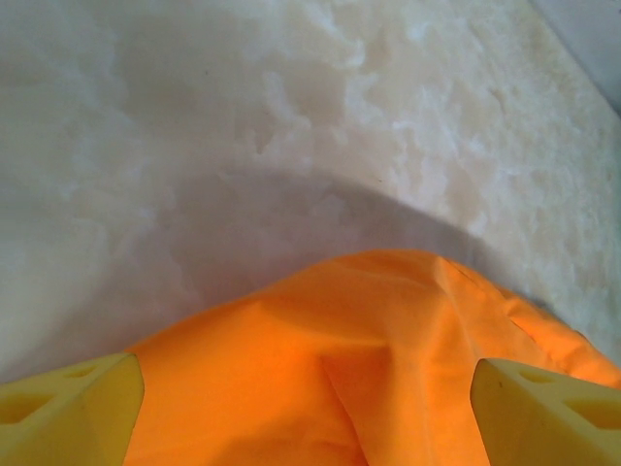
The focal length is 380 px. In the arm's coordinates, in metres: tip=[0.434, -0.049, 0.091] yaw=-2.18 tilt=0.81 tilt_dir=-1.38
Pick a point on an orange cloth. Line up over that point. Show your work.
Orange cloth: at (340, 366)
Going straight down, the gripper lands at: (229, 346)
Error right in the image ≈ 0.035 m
Error up in the image ≈ -0.008 m
Image right, in the arm's axes = (cos(yaw), sin(yaw)) = (cos(-2.18), sin(-2.18)) = (-0.572, -0.820)
Image up, in the arm's axes = (-sin(yaw), cos(yaw)) = (0.820, -0.572)
Move = error right × image right + error up × image up = 0.035 × (-0.572, -0.820) + (-0.008) × (0.820, -0.572) = (-0.027, -0.024) m
Target = tip + move = (0.434, -0.049) + (-0.027, -0.024) = (0.407, -0.073) m
Length of the move = √((-0.027)² + (-0.024)²) = 0.036 m
Lined up to begin with (within 0.02 m)? 0.036 ≥ 0.02, so no
